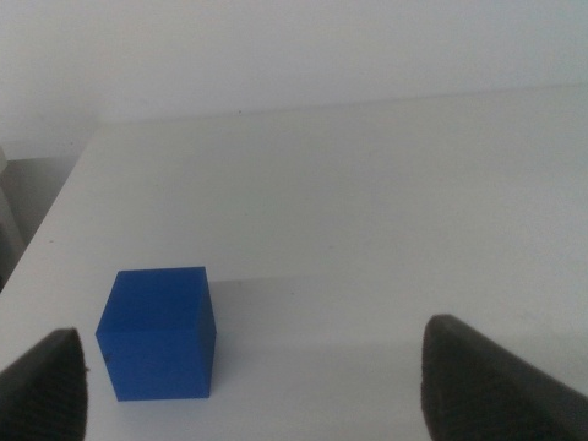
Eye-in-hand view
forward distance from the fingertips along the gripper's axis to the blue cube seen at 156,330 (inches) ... 4.6
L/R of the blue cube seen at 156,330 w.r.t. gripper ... left
